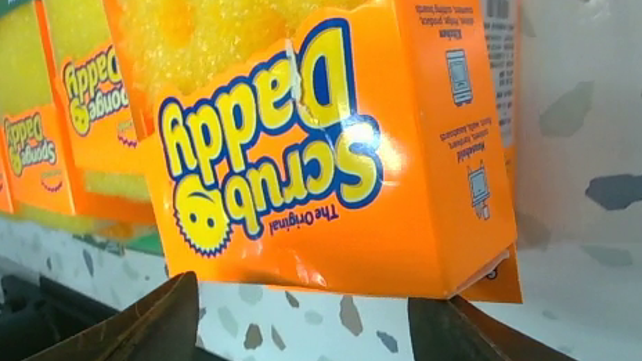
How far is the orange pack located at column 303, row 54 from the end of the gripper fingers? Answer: 62 millimetres
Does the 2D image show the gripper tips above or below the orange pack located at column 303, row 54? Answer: below
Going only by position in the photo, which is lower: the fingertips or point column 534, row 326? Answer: point column 534, row 326
